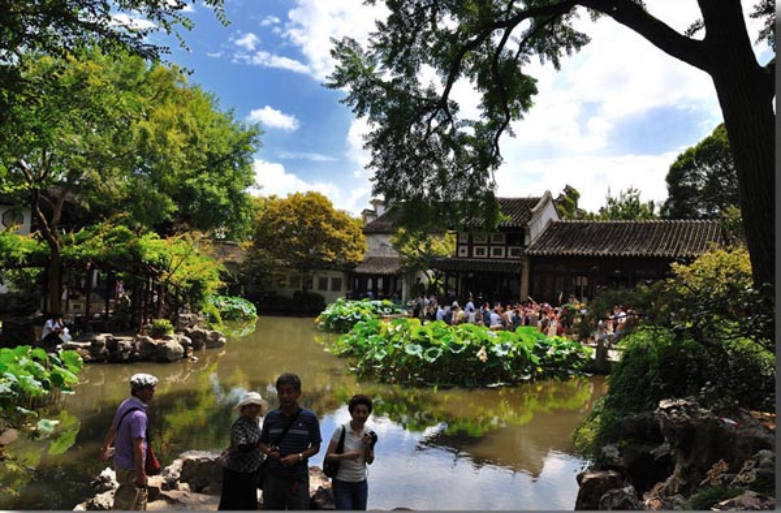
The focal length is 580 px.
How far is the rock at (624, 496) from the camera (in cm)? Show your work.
Edges: (598, 506), (644, 506)
Physical span ≈ 31.7 cm
Span in the image = 644 − 598 = 46 px
Distance from the camera = focal length × physical span / span in the image = 580 × 31.7 / 46 = 399.7 cm
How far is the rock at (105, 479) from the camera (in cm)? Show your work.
Edges: (90, 485), (116, 478)
Physical span ≈ 24.2 cm
Span in the image = √((116 − 90)² + (485 − 478)²) = 27 px
Distance from the camera = focal length × physical span / span in the image = 580 × 24.2 / 27 = 519.9 cm
